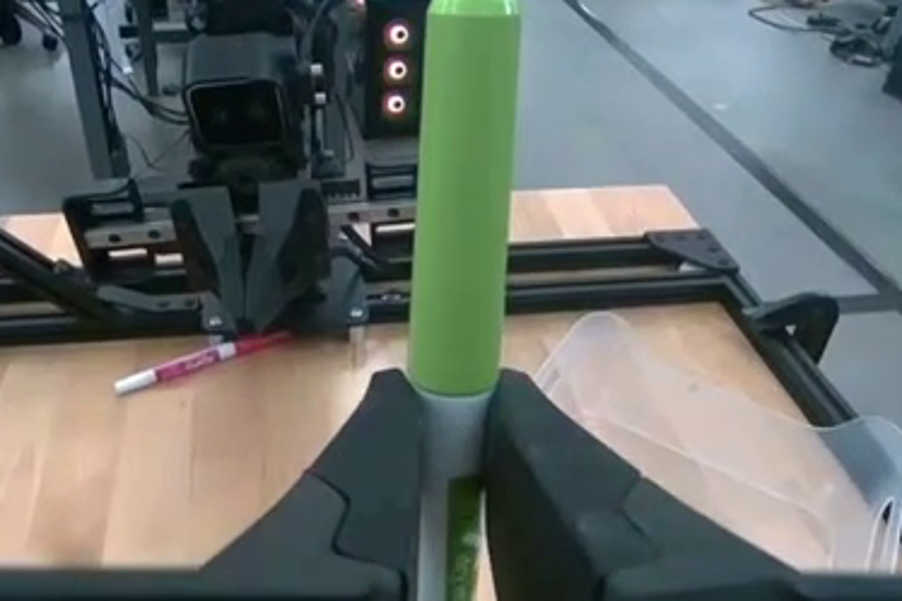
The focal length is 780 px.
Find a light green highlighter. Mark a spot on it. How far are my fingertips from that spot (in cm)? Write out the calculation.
Where the fingertips would meet: pixel (452, 424), depth ≈ 10.9 cm
Light green highlighter: pixel (471, 18), depth ≈ 8.7 cm
Ahead = object depth - fingertip depth = 8.7 - 10.9 = -2.2 cm
Right of the fingertips ≈ 0.0 cm
Down from the fingertips ≈ -4.9 cm
Distance = sqrt(ahead^2 + right^2 + down^2) = sqrt((-2.2)^2 + 0.0^2 + (-4.9)^2) = 5.4 cm
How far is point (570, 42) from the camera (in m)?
3.67
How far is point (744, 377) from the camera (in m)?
0.59
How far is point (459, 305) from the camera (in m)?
0.10
